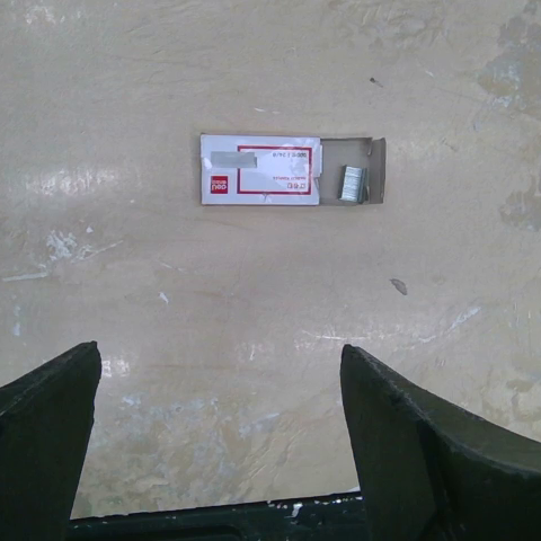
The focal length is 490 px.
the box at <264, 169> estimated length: 10.7cm
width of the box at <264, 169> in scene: 3.8cm
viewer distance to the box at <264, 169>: 27.5cm
